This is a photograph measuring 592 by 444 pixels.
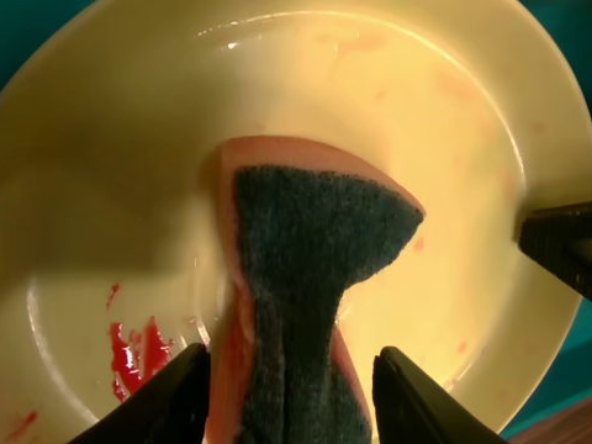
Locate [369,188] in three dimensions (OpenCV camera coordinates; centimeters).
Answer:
(1.7, -0.8, 9.2)

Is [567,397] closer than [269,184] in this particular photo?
No

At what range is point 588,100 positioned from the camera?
140 mm

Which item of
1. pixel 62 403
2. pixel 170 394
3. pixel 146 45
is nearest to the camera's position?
pixel 170 394

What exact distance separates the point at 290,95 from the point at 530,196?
3.69 inches

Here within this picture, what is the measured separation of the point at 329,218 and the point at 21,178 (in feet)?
0.23

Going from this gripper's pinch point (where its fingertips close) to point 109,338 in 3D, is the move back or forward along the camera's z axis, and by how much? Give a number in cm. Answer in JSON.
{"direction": "forward", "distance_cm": 1.9}

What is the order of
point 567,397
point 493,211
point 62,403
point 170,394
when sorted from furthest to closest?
point 567,397, point 493,211, point 62,403, point 170,394

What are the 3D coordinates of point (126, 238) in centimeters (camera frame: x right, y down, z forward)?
(-4.5, 0.4, 10.6)

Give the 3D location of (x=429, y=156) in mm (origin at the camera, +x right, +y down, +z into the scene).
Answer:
(42, -20, 125)

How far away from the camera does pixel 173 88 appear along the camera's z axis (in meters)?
0.10

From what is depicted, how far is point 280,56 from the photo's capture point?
10.1cm

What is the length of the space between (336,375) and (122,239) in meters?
0.07

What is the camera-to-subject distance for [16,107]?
8.5cm

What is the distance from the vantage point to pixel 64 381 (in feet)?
0.37

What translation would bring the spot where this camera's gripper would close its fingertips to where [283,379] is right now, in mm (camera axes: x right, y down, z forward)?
(-2, 6, 6)

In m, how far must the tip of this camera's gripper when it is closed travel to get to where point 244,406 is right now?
0.02

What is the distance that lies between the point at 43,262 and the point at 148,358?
1.63 inches

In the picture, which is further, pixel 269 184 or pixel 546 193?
pixel 546 193

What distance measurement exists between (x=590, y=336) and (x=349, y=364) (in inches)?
5.47

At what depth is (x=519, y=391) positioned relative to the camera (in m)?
0.15

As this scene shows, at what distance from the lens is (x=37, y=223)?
0.316 ft

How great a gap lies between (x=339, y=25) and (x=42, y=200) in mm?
86

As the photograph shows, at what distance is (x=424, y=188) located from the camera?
12.9 centimetres

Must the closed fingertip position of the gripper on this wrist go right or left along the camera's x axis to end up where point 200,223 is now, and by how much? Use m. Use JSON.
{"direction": "left", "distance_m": 0.025}

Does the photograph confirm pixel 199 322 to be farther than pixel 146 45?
Yes

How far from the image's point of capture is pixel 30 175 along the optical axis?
0.09 metres
